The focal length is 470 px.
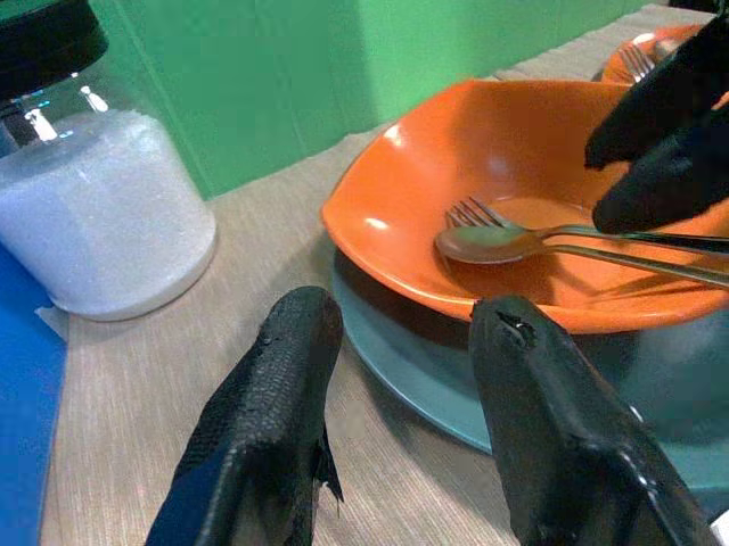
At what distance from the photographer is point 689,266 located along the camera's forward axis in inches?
6.43

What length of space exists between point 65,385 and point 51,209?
0.099 meters

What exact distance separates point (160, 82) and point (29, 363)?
0.183m

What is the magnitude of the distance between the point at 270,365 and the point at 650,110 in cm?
17.8

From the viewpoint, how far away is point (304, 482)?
68 millimetres

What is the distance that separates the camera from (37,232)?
22.0cm

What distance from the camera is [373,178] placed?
24.1cm

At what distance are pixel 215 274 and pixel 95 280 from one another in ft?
0.226

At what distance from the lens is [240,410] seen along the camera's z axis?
0.203 ft

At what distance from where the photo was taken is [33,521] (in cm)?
19.4

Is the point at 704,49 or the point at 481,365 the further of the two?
the point at 704,49

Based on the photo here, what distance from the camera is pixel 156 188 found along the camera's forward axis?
0.815 feet

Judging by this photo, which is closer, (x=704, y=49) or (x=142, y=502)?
(x=704, y=49)

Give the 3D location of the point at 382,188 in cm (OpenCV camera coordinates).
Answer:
(0.8, -4.6, 24.2)

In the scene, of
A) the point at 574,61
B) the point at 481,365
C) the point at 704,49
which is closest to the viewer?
the point at 481,365

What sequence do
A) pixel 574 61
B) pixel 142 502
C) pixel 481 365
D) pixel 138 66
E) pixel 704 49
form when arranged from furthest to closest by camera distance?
pixel 574 61, pixel 138 66, pixel 142 502, pixel 704 49, pixel 481 365

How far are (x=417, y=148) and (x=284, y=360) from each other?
21.2 centimetres

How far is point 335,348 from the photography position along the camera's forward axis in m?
0.091

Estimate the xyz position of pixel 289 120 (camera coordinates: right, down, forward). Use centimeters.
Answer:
(-5.8, -11.9, 35.1)

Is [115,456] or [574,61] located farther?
[574,61]

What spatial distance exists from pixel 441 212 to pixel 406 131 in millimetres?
49

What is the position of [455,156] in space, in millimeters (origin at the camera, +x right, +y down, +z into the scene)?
(50, -68, 264)

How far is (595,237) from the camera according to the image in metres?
0.216
